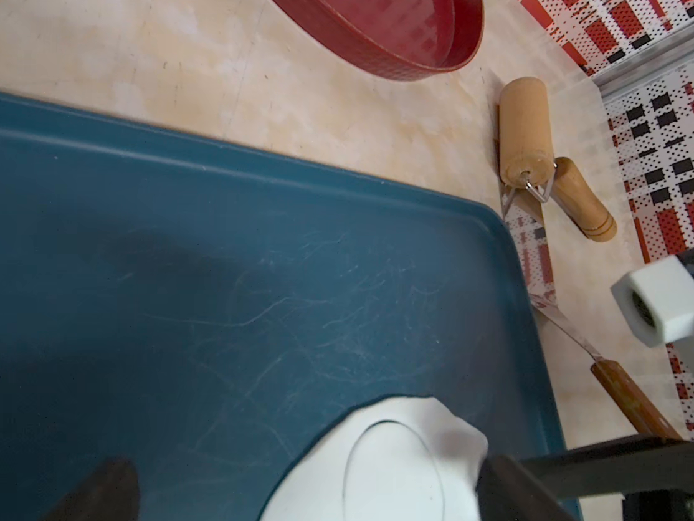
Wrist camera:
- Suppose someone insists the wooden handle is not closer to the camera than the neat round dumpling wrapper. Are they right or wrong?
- right
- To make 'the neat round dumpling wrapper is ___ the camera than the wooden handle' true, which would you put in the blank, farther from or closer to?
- closer to
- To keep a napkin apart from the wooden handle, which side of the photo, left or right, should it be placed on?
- left
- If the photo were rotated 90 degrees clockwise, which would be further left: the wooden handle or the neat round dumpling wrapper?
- the neat round dumpling wrapper
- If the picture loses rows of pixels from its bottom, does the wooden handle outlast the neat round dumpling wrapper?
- yes
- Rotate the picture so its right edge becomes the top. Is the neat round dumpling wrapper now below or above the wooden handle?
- below
